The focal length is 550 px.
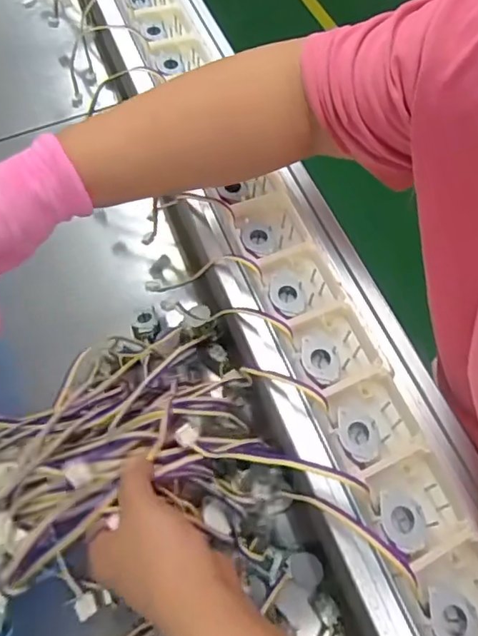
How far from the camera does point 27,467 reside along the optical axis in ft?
1.243

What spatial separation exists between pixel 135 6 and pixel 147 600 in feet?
1.611

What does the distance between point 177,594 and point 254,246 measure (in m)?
0.214

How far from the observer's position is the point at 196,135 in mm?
332

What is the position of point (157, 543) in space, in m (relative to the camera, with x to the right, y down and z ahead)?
(-0.043, 0.118, 0.346)

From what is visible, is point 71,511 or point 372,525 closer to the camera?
point 372,525

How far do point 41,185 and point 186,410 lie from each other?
0.191 metres

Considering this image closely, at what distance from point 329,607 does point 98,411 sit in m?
0.208

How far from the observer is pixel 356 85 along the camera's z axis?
0.287 meters

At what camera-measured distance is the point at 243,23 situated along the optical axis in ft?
6.284

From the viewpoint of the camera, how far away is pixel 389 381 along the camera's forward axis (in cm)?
37.0

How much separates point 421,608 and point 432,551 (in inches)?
1.06

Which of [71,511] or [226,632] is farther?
[71,511]

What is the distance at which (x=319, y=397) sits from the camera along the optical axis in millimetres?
350

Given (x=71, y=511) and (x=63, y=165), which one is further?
(x=71, y=511)

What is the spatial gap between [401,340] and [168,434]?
0.177m

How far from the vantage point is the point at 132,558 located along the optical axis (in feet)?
1.139

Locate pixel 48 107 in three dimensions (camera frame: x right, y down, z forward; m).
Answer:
(-0.354, -0.399, 0.997)

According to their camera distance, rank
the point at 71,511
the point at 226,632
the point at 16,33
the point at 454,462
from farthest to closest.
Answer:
the point at 16,33 > the point at 71,511 > the point at 454,462 > the point at 226,632

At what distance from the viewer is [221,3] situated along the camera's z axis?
1893mm

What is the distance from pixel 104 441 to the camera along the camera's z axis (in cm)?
41.0

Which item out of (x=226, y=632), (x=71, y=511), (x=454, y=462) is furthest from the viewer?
(x=71, y=511)

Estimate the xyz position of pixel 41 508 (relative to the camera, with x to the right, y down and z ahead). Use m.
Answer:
(-0.120, 0.111, 0.390)
